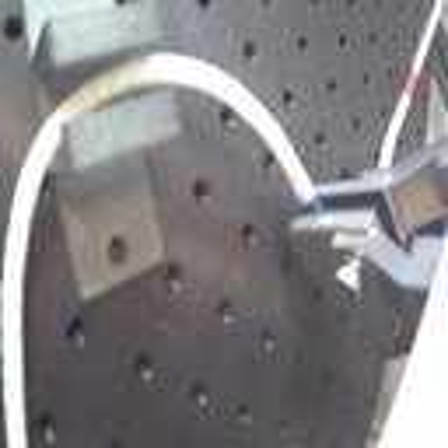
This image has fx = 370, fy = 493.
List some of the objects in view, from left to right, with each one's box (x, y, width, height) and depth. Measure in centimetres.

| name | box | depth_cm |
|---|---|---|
| white cable | [4, 52, 311, 396] | 9.4 |
| gray metal bracket | [32, 0, 129, 116] | 7.1 |
| gray metal bracket | [56, 91, 126, 210] | 10.0 |

